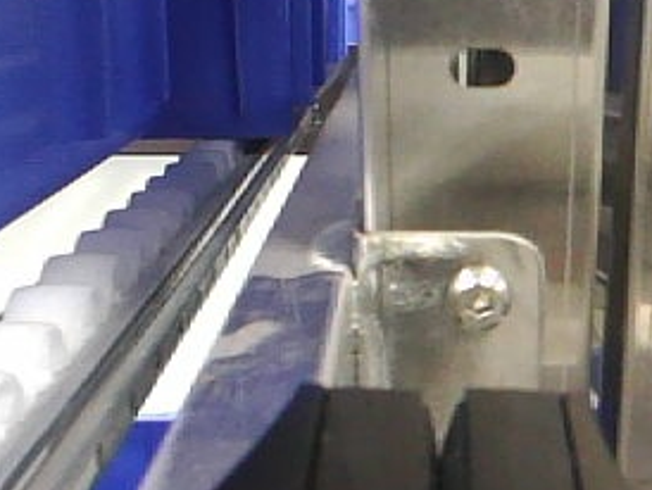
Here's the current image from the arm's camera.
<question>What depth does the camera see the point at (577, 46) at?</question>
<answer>22.0 centimetres from the camera.</answer>
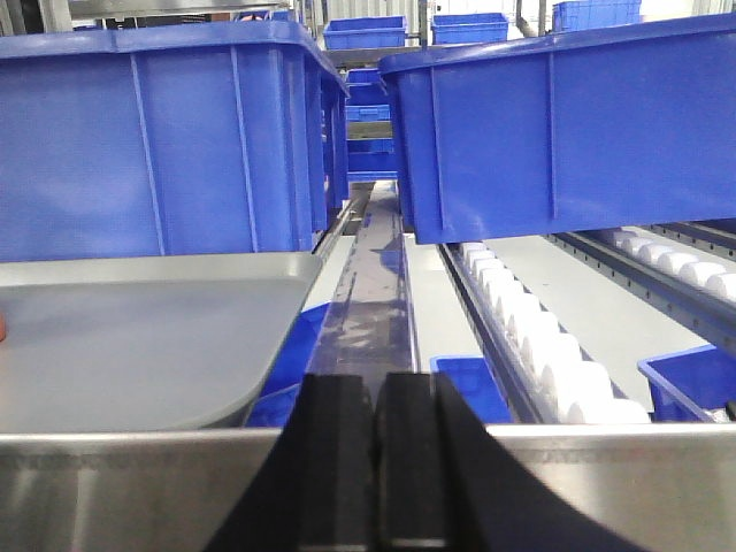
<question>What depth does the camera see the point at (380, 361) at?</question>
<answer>24.3 centimetres from the camera.</answer>
